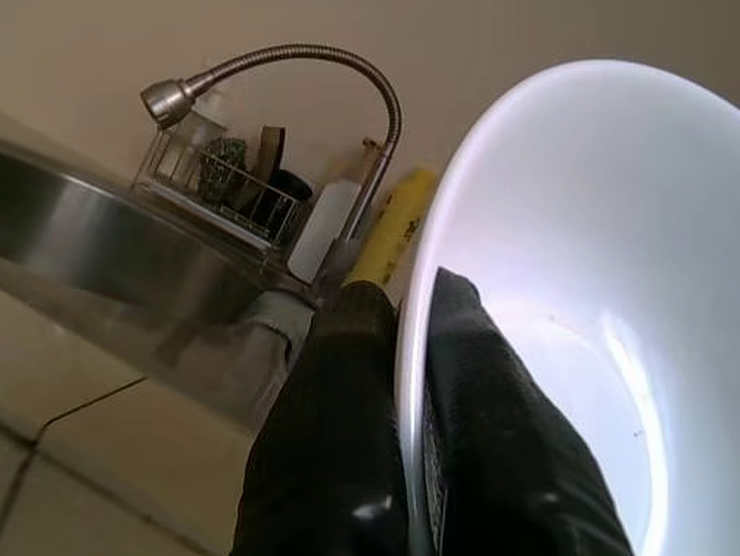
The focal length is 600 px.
Prompt: Need depth of the surface at (133,205) from the camera.
Response: 67.8 cm.

Prompt: how far the bowl at (606,295) from the surface at (641,168)
Response: 3.4 cm.

Prompt: How far is the bowl at (606,295) from where the picture was taken?
Response: 15.3 cm.

Prompt: Depth of the surface at (345,248) from the viewer?
Response: 68.0 cm.

Prompt: distance from camera to the surface at (723,320)?
Response: 15.3 cm.

Prompt: The surface at (678,475) is how far from the camera?
Response: 15.7 cm.

